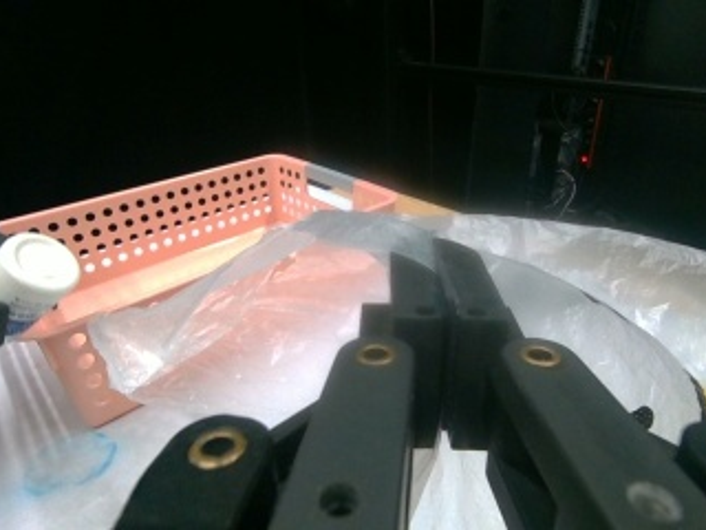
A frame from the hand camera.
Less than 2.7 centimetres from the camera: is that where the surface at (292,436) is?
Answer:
no
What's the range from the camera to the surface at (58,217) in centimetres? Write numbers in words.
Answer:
forty-four centimetres
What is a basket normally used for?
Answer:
Holding or carrying things.
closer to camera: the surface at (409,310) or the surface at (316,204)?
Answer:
the surface at (409,310)
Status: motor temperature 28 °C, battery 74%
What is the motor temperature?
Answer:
28 °C
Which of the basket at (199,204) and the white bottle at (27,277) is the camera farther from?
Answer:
the basket
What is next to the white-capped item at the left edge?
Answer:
A pink plastic basket.
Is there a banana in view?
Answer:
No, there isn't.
